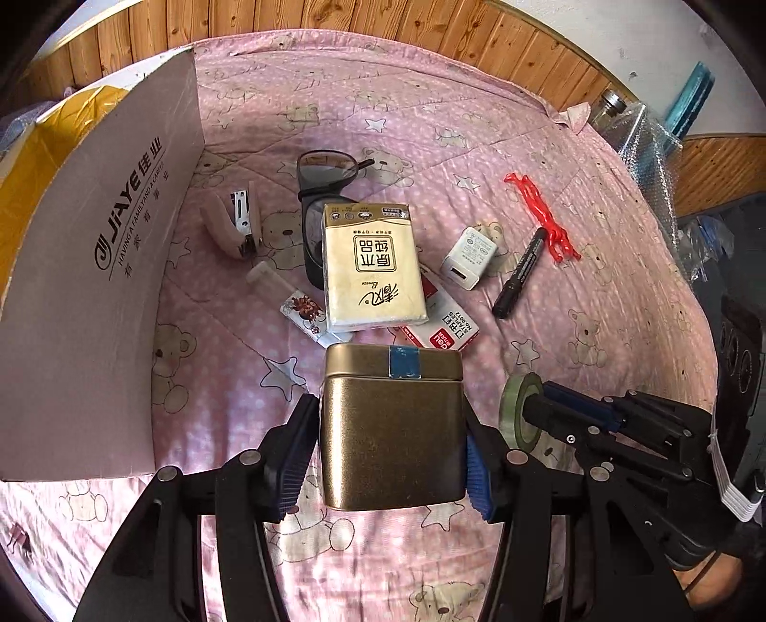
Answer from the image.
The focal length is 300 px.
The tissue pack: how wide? 5.4 cm or so.
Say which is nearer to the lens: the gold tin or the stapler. That would be the gold tin.
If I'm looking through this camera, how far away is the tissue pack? Roughly 16.1 cm from the viewpoint.
